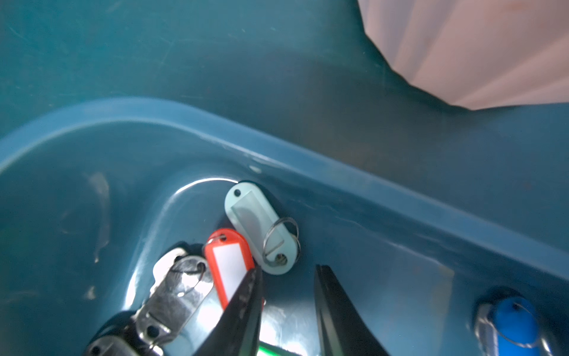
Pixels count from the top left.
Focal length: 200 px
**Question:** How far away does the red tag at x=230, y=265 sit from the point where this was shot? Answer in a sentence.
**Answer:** Along the camera's viewing axis, the red tag at x=230, y=265 is 0.095 m out.

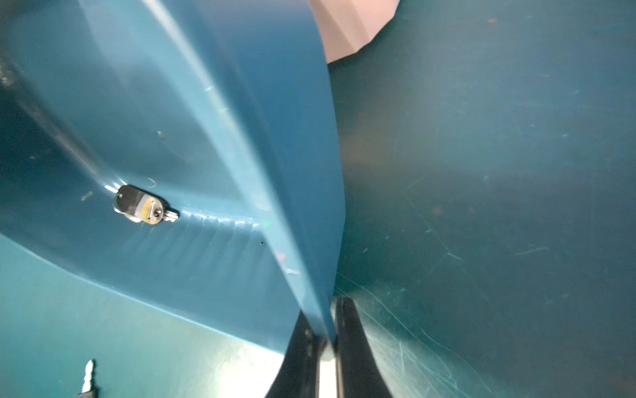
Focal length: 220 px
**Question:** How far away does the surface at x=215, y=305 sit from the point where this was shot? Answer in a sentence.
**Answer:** Along the camera's viewing axis, the surface at x=215, y=305 is 0.149 m out.

